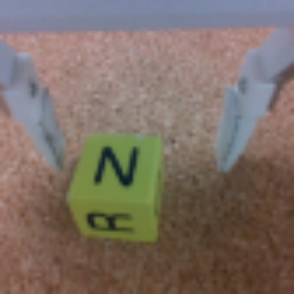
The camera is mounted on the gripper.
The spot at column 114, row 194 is 34 millimeters above the table.
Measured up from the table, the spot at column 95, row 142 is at 35 millimeters.
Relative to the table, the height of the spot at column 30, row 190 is 0 millimeters.
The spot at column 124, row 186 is 34 millimeters above the table.
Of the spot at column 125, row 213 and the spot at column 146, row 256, the spot at column 146, row 256 is lower.
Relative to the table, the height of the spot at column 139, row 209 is 29 millimeters.
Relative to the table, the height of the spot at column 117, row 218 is 20 millimeters.
